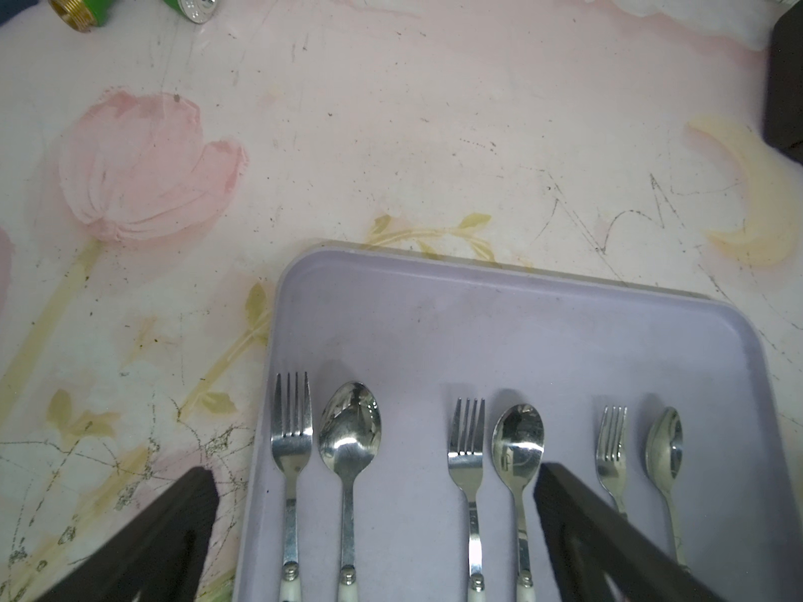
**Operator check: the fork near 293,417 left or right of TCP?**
left

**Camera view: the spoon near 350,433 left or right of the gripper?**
left

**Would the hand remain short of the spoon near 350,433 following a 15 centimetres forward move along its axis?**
no

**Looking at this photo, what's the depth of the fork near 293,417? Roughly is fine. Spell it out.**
twenty centimetres

